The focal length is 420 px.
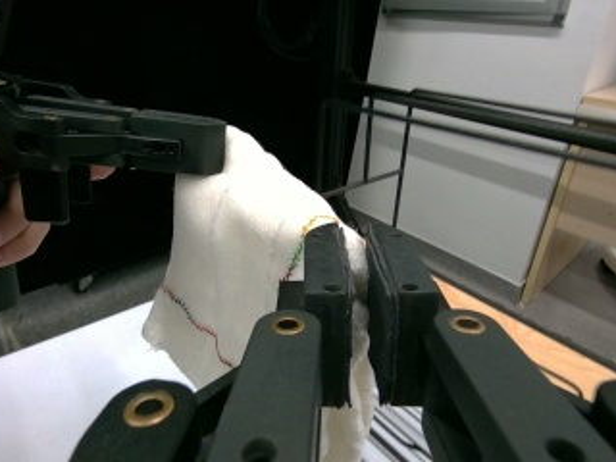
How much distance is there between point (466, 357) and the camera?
62mm

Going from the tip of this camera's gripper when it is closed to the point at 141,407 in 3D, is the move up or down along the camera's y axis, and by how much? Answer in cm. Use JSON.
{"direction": "down", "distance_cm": 1.7}

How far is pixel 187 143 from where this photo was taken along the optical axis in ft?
0.60

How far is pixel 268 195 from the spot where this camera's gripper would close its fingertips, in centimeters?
5.6

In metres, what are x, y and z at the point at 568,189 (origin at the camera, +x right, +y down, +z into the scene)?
(0.817, -0.130, 1.285)

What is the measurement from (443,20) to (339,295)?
1540 millimetres

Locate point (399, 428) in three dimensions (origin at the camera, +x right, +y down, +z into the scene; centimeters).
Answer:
(8.0, 17.2, 36.2)

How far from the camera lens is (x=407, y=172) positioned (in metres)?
1.70

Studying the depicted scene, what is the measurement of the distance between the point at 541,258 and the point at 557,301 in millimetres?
235

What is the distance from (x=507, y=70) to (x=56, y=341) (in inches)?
53.32

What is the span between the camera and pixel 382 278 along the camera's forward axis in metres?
0.09

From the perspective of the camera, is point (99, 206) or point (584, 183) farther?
point (99, 206)

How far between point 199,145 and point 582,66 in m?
1.31

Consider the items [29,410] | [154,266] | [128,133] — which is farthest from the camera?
[154,266]

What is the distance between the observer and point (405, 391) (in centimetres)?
8.3

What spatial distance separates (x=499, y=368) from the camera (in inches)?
2.35

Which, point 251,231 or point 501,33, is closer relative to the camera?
point 251,231

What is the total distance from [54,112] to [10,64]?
3.620 feet

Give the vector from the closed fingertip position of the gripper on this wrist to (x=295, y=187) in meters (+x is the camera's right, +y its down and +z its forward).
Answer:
(-0.016, -0.023, 0.050)

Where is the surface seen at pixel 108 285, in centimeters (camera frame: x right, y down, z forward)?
(-74.3, 20.5, 157.3)

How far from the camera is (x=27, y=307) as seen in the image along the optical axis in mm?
1449

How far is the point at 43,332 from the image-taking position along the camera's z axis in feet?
4.42

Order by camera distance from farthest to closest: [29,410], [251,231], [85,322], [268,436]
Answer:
[85,322] > [29,410] > [251,231] > [268,436]

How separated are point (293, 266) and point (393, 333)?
0.189 feet

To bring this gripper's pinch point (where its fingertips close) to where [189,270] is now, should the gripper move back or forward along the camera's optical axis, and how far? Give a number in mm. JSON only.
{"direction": "forward", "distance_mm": 79}

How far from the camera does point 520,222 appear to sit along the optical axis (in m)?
1.40

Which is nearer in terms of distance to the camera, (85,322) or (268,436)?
(268,436)
